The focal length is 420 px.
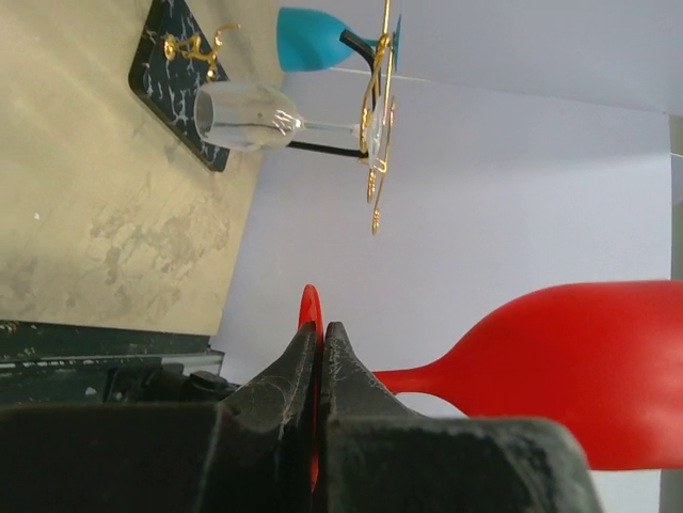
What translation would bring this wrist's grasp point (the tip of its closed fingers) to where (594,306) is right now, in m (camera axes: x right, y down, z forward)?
(0.104, -0.007, 0.010)

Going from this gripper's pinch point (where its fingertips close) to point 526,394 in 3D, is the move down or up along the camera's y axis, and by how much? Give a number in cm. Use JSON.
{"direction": "down", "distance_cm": 2.4}

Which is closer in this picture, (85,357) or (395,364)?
(85,357)

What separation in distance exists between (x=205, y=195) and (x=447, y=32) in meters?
0.603

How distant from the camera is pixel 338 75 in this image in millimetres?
1044

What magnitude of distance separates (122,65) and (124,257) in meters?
0.225

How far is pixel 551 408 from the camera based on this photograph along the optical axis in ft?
0.488

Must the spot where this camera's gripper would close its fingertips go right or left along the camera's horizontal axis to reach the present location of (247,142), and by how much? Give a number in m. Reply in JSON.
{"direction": "left", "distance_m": 0.094}

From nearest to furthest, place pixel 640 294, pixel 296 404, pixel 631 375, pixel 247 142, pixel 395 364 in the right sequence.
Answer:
1. pixel 296 404
2. pixel 631 375
3. pixel 640 294
4. pixel 247 142
5. pixel 395 364

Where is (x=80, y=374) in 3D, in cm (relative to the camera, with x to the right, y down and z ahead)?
(-31.0, 13.3, 47.7)

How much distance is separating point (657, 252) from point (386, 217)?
1.948ft

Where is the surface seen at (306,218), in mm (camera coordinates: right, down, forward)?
(-92, -95, 954)

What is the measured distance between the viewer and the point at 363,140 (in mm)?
377

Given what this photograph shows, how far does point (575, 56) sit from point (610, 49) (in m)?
0.062

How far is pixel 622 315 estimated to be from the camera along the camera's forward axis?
154 millimetres

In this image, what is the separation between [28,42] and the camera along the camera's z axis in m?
0.345

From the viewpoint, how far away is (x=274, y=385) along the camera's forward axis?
3.47 inches

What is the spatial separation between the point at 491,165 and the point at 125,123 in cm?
77.1

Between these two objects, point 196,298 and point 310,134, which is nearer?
point 196,298

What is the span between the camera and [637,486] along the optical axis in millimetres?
793

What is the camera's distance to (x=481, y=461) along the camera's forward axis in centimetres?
3.0

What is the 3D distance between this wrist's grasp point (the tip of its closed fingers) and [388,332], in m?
0.764

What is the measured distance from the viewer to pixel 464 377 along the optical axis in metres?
0.161

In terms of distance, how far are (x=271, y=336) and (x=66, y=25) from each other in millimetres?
659

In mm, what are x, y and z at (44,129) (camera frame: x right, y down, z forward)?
(-276, -119, 375)

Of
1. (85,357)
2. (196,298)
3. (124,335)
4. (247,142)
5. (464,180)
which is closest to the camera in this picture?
(247,142)

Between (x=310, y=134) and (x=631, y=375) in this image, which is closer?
(x=631, y=375)
